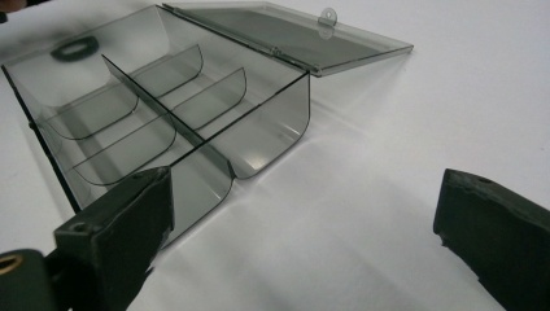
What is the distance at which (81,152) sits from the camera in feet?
0.636

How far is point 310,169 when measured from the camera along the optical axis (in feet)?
0.538

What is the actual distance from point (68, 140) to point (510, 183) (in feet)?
0.909

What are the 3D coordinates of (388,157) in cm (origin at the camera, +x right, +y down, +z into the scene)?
(6.6, 0.1, 16.2)

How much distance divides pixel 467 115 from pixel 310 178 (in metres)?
0.109

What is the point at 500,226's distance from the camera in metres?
0.066

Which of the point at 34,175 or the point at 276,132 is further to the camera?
the point at 34,175

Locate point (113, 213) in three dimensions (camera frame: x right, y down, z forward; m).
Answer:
(-0.034, 0.012, 0.060)

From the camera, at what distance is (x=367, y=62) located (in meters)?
0.214

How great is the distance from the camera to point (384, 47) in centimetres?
24.1

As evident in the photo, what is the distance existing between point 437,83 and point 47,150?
0.783 ft

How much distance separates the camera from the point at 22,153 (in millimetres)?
205

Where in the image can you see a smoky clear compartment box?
[196,109]

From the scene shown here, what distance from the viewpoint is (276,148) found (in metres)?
0.166

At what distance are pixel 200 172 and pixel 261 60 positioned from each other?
8.5cm

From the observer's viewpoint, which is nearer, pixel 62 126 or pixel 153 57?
pixel 62 126

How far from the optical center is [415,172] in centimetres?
15.4

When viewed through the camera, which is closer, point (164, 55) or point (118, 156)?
point (118, 156)
